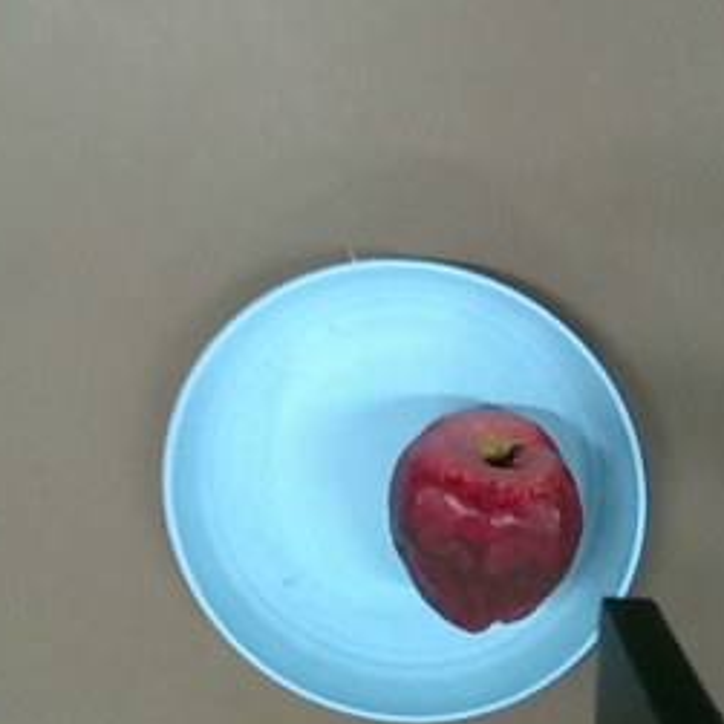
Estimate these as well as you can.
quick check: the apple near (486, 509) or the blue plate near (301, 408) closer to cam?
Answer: the apple
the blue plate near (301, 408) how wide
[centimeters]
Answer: 19.8 centimeters
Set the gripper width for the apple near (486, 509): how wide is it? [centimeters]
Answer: 7.2 centimeters
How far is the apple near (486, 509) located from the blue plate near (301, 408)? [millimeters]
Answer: 101 millimeters
